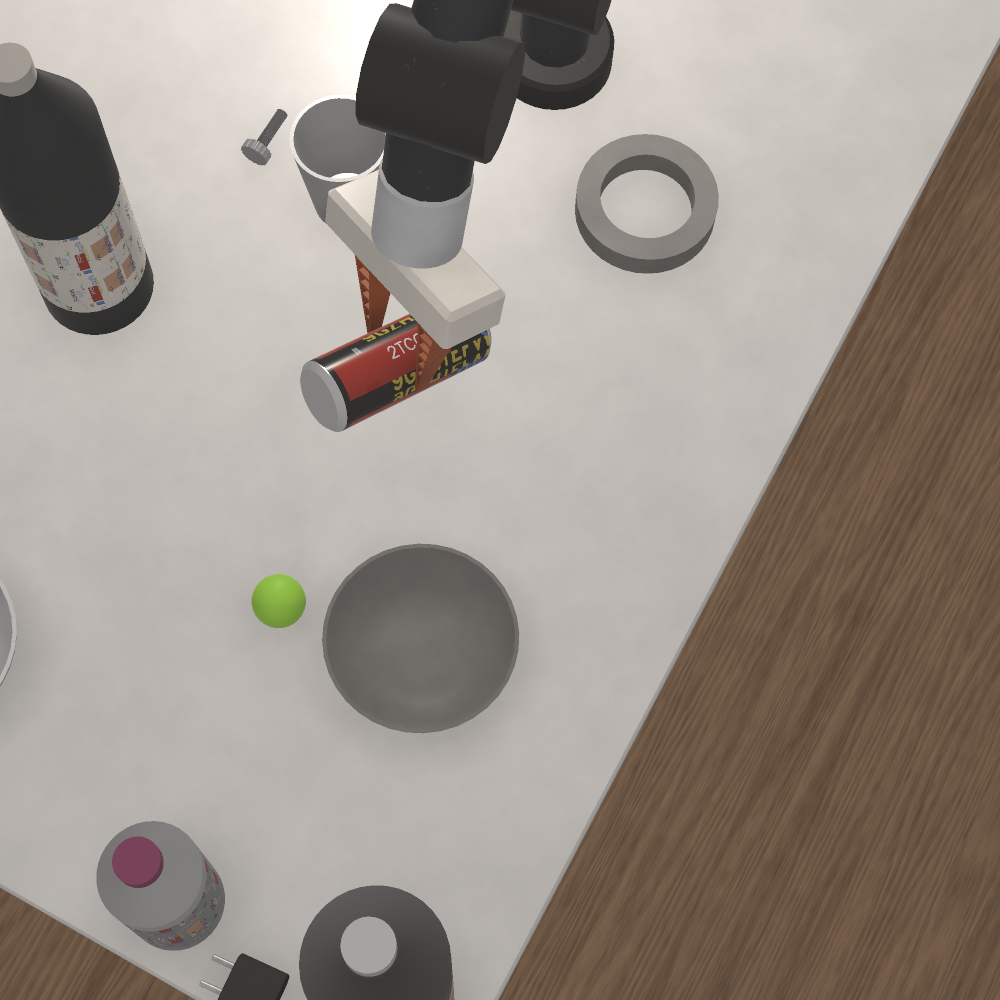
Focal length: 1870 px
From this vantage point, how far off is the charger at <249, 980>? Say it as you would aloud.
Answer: four feet
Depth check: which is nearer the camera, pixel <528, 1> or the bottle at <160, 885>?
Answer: the bottle at <160, 885>
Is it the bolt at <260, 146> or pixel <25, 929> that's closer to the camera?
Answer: the bolt at <260, 146>
